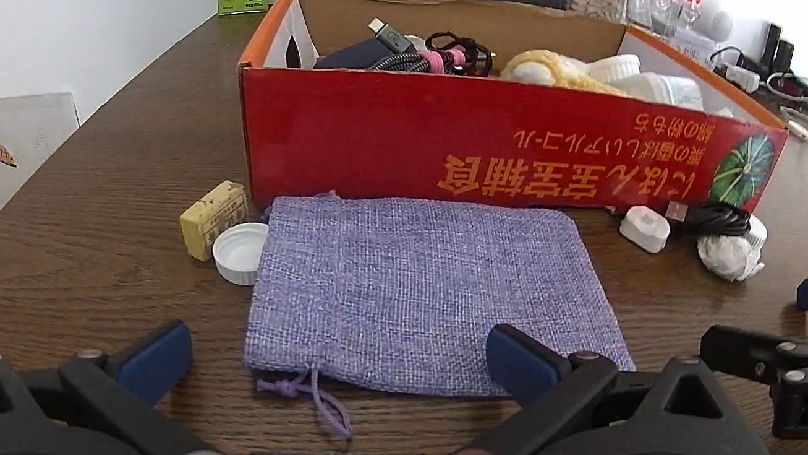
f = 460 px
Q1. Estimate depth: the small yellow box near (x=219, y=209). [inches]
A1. Approx. 7.3in

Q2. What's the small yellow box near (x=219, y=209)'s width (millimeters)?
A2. Approx. 17mm

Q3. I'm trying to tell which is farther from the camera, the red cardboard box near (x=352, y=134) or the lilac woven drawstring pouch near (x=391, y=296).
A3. The red cardboard box

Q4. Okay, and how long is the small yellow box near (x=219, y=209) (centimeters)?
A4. Approx. 3.5cm

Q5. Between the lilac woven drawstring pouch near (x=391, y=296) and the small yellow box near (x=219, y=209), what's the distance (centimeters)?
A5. Approx. 7.8cm

